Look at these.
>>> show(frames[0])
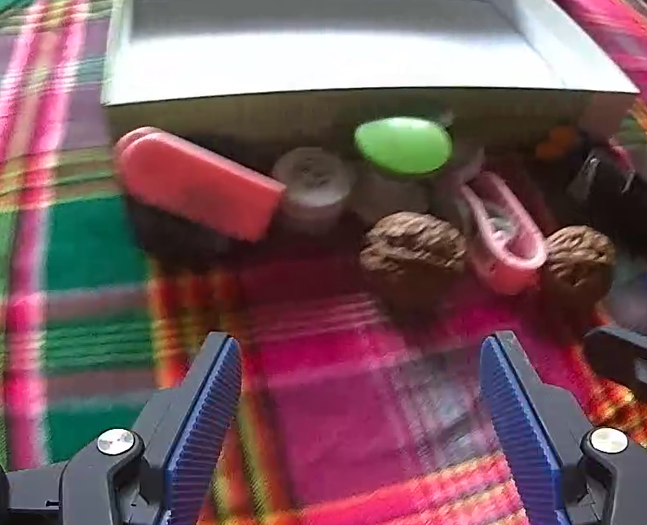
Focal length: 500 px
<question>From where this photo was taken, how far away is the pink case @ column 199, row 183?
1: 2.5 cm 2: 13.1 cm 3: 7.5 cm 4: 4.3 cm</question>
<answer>2</answer>
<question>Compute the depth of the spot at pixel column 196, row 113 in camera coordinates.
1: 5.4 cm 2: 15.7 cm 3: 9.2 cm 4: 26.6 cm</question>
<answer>2</answer>
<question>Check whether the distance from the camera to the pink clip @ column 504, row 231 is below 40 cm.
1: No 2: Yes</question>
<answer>2</answer>
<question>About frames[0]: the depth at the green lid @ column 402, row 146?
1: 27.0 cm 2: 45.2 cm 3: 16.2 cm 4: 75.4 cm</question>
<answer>3</answer>
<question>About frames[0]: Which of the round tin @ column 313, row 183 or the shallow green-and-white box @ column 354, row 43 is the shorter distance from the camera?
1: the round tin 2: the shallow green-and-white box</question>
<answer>1</answer>
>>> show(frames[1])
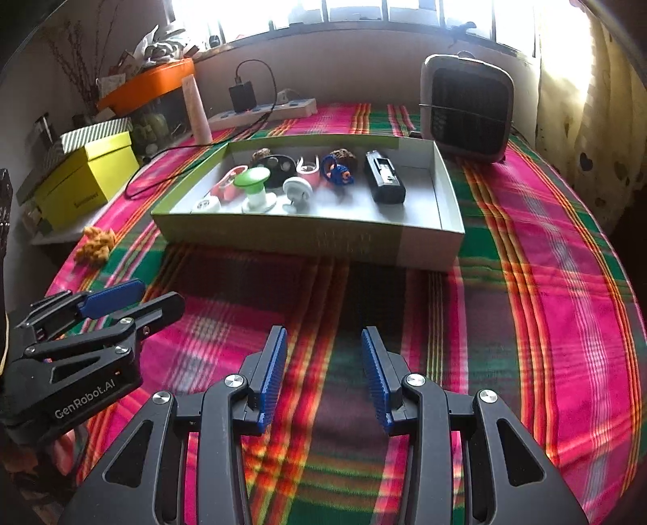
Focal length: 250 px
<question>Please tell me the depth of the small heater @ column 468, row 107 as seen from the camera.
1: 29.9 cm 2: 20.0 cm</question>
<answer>2</answer>
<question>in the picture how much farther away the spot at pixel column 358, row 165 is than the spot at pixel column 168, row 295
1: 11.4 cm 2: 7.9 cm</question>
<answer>1</answer>
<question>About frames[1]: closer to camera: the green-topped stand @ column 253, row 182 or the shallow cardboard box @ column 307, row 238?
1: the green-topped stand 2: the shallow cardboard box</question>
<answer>2</answer>
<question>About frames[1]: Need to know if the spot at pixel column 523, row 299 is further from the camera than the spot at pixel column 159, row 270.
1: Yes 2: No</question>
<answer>2</answer>
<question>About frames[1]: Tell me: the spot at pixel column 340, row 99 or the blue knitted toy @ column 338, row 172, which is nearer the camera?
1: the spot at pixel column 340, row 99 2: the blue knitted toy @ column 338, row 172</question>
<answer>2</answer>
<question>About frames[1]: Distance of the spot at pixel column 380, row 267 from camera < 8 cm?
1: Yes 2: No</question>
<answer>2</answer>
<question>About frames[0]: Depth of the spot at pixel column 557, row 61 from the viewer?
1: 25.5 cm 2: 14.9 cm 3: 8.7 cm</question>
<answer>1</answer>
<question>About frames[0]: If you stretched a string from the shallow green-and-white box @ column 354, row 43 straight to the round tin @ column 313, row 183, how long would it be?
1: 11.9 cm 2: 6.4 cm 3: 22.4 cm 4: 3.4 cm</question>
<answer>1</answer>
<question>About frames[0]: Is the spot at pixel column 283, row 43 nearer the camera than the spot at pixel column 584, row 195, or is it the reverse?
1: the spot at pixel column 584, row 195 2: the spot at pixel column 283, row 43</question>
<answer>1</answer>
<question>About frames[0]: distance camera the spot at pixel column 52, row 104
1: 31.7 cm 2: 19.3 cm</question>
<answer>2</answer>
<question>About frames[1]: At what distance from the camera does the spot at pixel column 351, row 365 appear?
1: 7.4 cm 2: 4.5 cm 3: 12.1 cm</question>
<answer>3</answer>
